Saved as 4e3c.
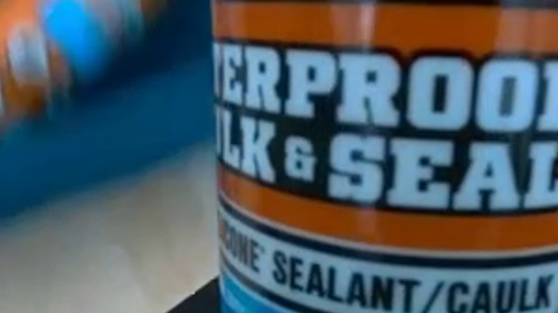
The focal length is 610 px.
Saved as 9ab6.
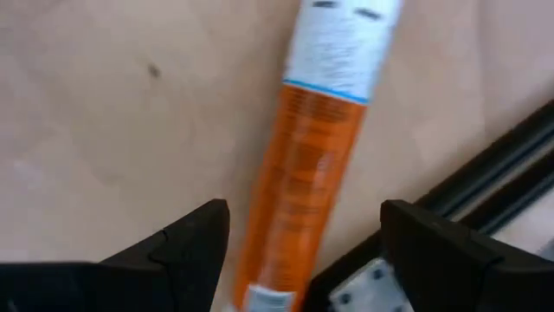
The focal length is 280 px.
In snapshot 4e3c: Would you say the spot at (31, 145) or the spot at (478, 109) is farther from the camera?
The spot at (31, 145).
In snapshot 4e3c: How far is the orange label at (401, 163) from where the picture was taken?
Approx. 5.2 centimetres.
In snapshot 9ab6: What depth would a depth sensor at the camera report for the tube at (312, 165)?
Approx. 14.7 centimetres.
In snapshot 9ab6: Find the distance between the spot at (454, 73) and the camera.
Approx. 22.0 centimetres.
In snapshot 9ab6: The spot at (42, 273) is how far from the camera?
Approx. 3.5 centimetres.
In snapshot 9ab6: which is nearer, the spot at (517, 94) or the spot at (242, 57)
The spot at (242, 57).
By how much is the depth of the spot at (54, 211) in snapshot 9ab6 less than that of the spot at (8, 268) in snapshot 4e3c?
10.2 centimetres.
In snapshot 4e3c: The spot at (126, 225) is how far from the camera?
Approx. 28.2 centimetres.
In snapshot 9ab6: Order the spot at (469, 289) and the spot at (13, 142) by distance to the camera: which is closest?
The spot at (469, 289).
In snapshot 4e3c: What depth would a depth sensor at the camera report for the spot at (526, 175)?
Approx. 5.3 centimetres.
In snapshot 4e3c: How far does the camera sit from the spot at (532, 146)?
Approx. 5.2 centimetres.
